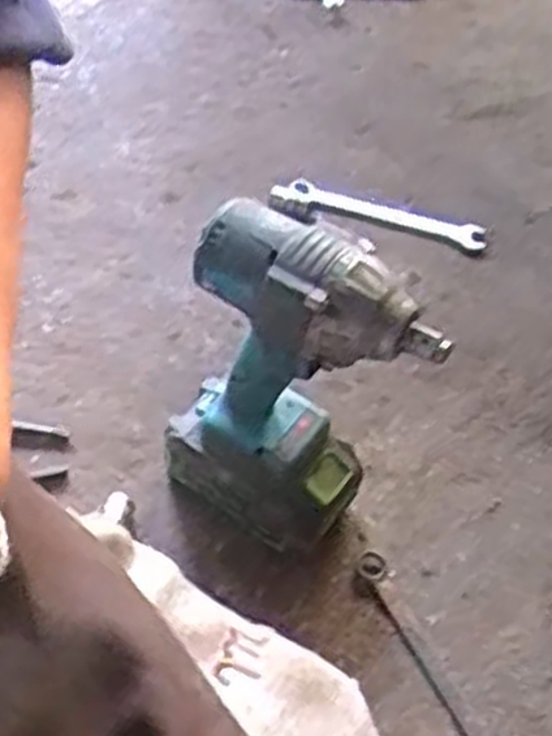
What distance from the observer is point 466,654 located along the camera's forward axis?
0.711 meters

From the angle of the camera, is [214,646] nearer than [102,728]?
No

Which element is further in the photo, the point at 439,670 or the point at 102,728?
the point at 439,670

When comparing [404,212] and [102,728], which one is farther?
[404,212]

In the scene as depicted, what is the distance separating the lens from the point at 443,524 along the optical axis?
30.49 inches

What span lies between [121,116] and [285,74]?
0.596 ft

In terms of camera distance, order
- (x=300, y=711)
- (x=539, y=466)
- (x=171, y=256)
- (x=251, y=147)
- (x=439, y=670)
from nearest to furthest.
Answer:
(x=300, y=711), (x=439, y=670), (x=539, y=466), (x=171, y=256), (x=251, y=147)

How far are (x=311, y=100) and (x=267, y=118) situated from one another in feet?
0.409

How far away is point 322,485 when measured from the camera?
70.1cm

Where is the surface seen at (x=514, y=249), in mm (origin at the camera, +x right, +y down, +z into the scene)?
(226, -112, 1001)

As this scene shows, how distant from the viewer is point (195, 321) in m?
0.900

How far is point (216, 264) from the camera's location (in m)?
0.571

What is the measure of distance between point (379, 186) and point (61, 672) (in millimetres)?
805

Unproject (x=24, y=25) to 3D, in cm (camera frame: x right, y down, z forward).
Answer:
(-7.9, -10.8, 32.0)

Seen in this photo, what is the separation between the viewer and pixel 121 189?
1.018 m

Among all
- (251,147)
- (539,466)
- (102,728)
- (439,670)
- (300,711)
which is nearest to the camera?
(102,728)

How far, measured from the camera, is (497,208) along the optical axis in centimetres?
104.9

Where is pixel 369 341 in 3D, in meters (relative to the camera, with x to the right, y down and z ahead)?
(0.048, -0.014, 0.538)

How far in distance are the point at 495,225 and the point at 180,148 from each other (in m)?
0.319

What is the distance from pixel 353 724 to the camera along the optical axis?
0.360m

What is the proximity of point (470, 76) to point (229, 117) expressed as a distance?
328 millimetres

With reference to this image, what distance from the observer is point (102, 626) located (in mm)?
313

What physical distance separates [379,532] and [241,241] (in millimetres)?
299
